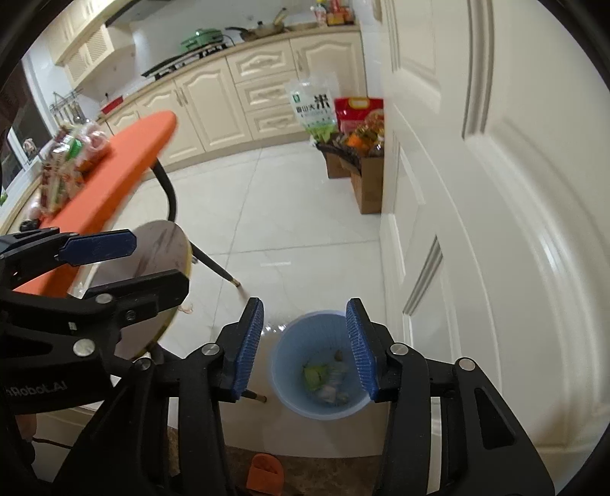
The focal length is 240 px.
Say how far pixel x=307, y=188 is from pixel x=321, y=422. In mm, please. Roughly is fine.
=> Approximately 969mm
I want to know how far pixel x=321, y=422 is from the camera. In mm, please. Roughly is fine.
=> Approximately 508mm
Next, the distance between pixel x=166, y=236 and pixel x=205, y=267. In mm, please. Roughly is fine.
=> Approximately 512mm
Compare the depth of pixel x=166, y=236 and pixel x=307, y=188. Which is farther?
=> Pixel x=307, y=188
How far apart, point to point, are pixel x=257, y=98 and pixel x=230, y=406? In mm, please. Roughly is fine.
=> Approximately 1474mm
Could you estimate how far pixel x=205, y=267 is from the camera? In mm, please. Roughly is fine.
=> Approximately 925mm
